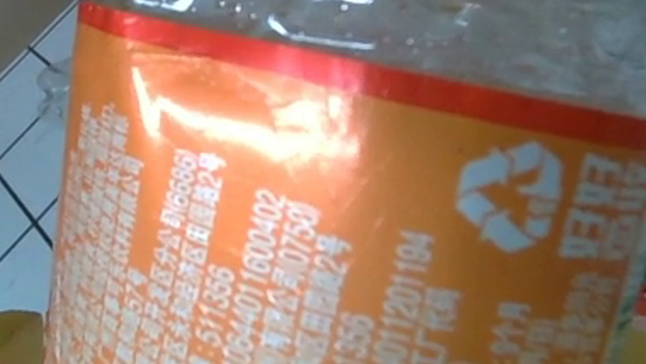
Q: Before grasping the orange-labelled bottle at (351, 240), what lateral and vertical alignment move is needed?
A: Right by 5 millimetres; up by 41 millimetres
